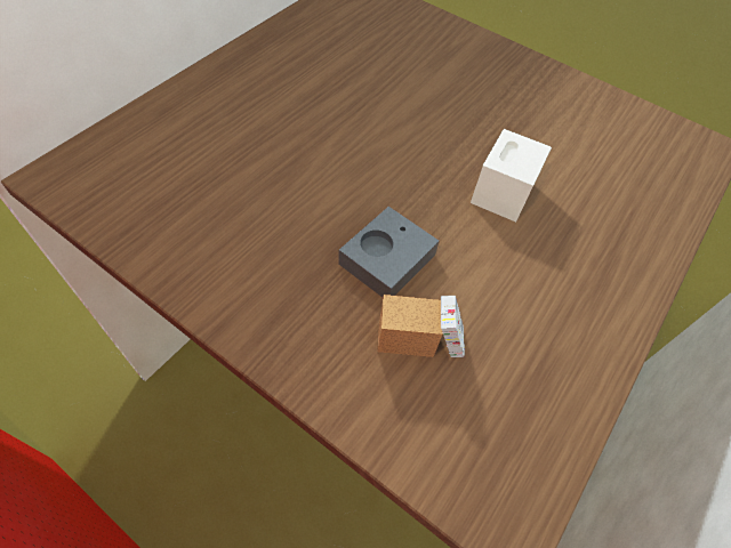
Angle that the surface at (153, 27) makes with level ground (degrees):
90 degrees
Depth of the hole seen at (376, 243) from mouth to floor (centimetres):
1.3cm
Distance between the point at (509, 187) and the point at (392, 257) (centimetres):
19.6cm
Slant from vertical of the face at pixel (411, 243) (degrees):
90 degrees
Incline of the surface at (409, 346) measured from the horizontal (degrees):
90 degrees
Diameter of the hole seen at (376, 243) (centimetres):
4.4cm
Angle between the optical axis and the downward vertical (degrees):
34 degrees
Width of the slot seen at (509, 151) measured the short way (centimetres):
1.8cm
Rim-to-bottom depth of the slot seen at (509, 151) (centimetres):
0.8cm
